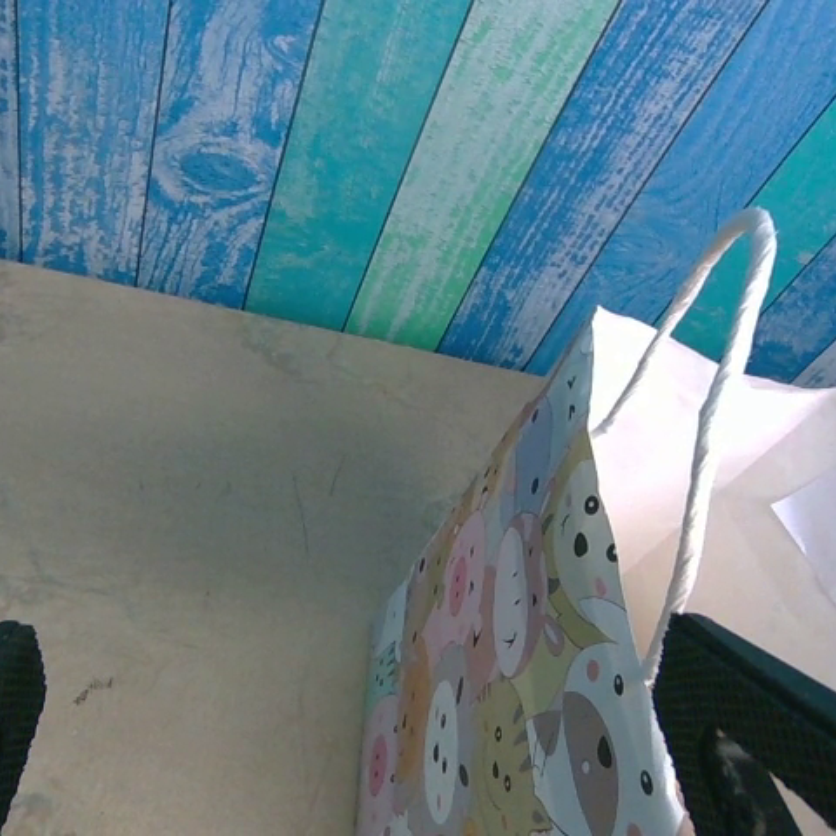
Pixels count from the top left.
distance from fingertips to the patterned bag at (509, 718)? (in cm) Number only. 13
